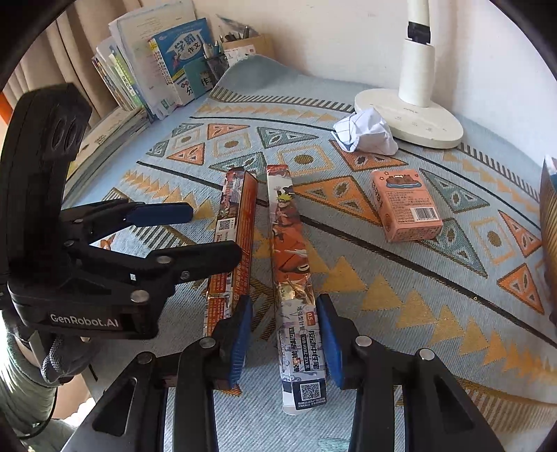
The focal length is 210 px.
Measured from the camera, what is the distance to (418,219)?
0.121 m

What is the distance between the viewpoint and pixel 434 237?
0.434 ft

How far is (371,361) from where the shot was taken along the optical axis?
0.208 feet

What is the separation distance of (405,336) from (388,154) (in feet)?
0.543

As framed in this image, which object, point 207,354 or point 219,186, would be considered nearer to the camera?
point 207,354

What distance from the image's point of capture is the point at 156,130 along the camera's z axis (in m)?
0.347

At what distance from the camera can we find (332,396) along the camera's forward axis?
97 mm

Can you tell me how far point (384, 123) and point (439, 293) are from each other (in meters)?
0.162

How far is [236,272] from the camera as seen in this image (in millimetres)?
130

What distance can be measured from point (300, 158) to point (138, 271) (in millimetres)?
175

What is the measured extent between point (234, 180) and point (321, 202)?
0.074 meters

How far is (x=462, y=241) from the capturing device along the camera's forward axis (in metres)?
0.125

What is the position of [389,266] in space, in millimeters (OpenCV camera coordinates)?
(72, 14, 130)

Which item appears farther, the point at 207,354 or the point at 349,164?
the point at 349,164

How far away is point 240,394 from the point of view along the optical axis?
105 millimetres

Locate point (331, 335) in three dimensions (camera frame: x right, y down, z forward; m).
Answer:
(0.022, 0.038, 0.084)

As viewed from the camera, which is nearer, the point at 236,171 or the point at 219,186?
the point at 236,171
